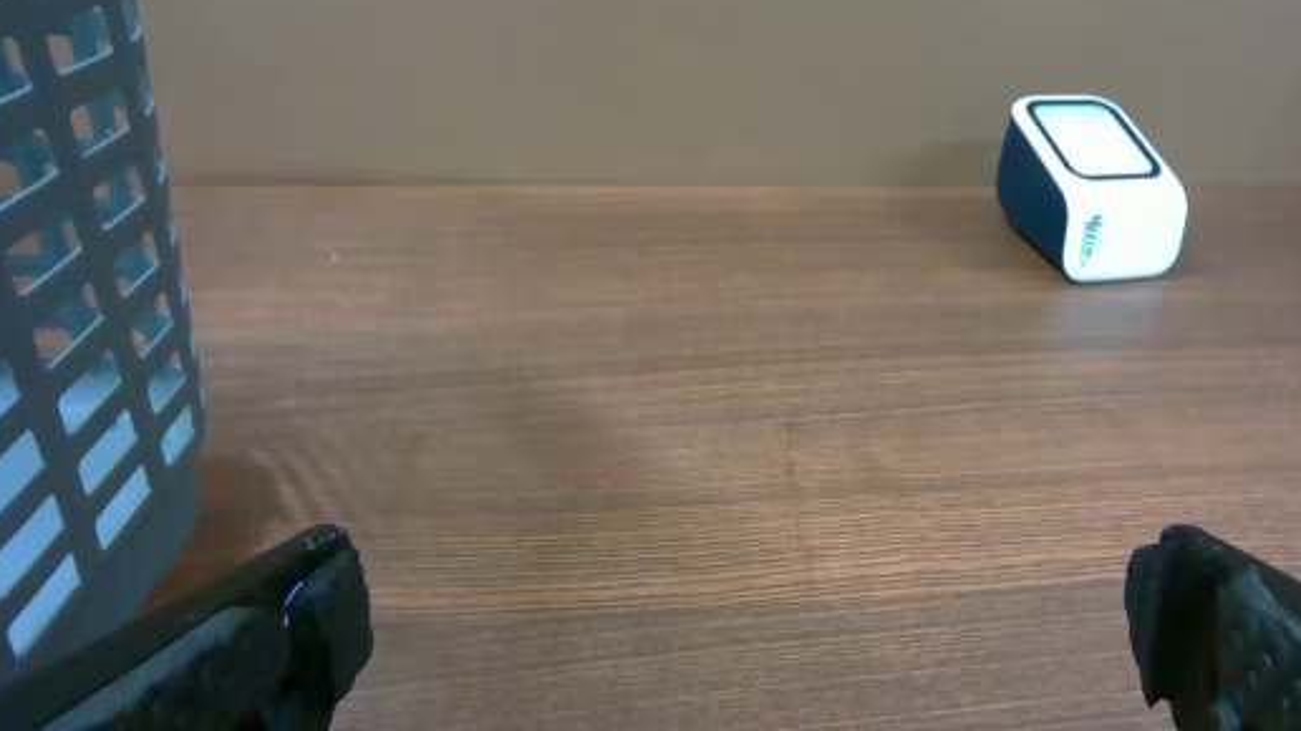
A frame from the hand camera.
<question>The scanner at pixel <1092, 190> width?</question>
<answer>Around 12cm.</answer>
